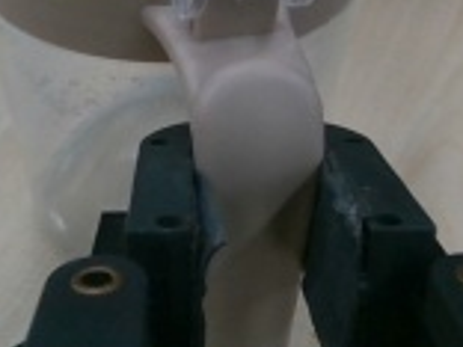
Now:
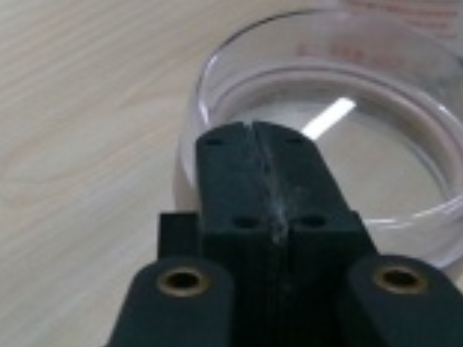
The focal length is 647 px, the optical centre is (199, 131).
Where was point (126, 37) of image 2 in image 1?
out of view
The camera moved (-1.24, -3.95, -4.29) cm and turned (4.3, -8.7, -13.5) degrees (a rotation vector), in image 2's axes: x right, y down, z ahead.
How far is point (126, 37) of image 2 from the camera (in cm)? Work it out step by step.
In image 1: out of view, so can't triangulate
Estimated depth: about 35.2 cm
